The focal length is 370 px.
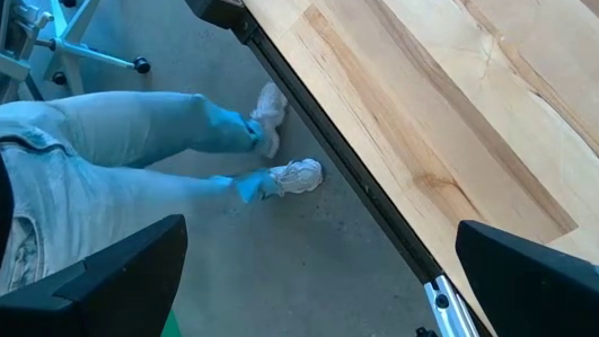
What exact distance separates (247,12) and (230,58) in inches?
43.35

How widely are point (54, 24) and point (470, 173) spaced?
2.070 m

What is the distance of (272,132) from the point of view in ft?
4.243

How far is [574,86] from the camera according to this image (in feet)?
0.809

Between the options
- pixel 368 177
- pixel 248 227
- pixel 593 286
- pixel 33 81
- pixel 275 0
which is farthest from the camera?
pixel 33 81

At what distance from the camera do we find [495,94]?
269mm

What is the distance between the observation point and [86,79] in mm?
1850

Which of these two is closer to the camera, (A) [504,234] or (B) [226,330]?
(A) [504,234]

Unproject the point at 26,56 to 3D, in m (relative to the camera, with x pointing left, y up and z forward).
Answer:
(1.070, 0.438, 1.414)

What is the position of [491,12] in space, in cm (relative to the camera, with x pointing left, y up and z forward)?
(-13.9, 11.3, 26.6)

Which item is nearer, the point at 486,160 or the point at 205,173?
the point at 486,160

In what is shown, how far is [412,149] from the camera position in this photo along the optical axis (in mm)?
301

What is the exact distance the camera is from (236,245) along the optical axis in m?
1.438

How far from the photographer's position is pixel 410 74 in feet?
0.973

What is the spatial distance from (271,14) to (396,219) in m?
0.224

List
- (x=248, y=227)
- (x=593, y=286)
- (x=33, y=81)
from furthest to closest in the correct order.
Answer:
(x=33, y=81), (x=248, y=227), (x=593, y=286)

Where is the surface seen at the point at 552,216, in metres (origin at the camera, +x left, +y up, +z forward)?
(-0.178, -0.034, 0.259)

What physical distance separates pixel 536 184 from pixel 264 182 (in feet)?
2.992

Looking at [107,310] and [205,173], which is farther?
[205,173]

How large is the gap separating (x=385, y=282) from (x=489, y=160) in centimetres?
97.0

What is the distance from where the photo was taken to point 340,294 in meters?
1.239

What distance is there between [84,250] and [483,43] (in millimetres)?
542

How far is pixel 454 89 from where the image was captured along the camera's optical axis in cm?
28.2
